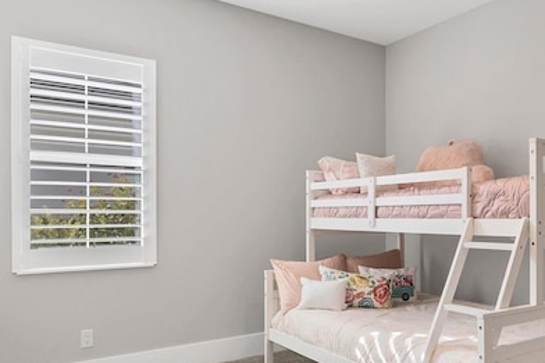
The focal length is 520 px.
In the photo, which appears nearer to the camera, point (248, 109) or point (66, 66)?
point (66, 66)

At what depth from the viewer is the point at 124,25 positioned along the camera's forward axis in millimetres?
3545

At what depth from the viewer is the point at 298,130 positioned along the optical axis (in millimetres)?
4187

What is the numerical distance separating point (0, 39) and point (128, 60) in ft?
2.33

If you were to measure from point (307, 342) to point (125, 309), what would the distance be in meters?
1.21

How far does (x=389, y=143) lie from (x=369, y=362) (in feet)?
7.85

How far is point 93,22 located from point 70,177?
0.99 metres

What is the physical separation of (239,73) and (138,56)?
740mm

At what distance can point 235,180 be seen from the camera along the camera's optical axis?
3.89 metres

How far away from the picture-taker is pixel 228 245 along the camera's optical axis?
3838mm

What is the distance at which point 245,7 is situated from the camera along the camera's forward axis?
13.1 ft

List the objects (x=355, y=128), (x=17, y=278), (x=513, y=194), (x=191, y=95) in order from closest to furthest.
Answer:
(x=513, y=194)
(x=17, y=278)
(x=191, y=95)
(x=355, y=128)

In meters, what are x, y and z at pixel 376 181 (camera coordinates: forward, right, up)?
(3.19, 0.64, 0.00)

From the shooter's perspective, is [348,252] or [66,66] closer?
[66,66]

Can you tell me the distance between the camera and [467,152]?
347 cm

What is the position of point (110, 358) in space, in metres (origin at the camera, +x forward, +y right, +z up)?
(3.37, -1.03, -1.13)

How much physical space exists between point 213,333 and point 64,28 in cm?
221

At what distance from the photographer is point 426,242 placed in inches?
164

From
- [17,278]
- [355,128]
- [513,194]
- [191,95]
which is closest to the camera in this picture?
[513,194]

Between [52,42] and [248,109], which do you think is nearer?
[52,42]

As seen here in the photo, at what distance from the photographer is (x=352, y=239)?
14.3 ft

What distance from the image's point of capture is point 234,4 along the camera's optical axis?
3946mm

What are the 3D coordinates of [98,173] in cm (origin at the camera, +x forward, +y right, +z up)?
(339, -109, 5)
